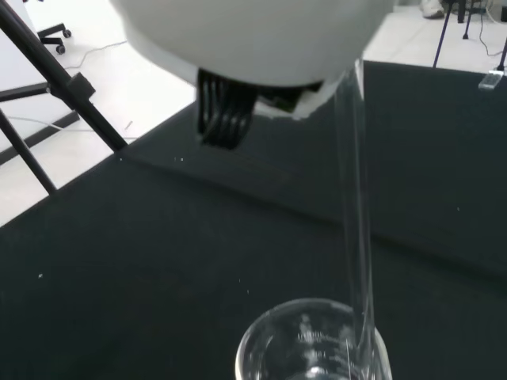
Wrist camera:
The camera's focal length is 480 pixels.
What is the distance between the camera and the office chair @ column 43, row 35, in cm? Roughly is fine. 356
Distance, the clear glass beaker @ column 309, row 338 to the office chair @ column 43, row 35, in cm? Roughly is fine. 386
